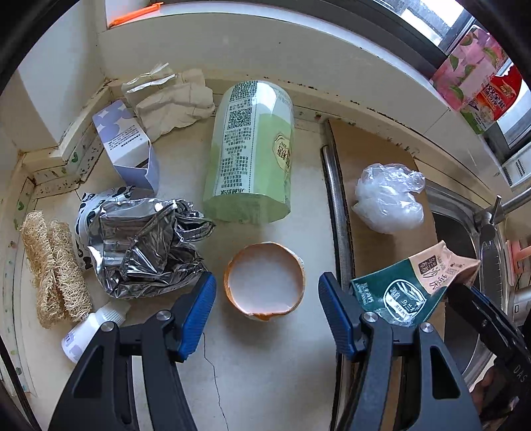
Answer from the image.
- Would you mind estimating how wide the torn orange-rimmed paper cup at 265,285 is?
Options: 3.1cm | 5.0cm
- 5.0cm
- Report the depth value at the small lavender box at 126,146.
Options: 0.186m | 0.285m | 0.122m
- 0.122m
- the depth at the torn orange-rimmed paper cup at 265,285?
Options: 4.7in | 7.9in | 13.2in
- 4.7in
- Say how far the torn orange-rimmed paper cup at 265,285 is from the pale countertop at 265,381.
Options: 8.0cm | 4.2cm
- 8.0cm
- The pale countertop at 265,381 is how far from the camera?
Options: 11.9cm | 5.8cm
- 11.9cm
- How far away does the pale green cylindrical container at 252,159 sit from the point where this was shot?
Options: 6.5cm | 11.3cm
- 11.3cm
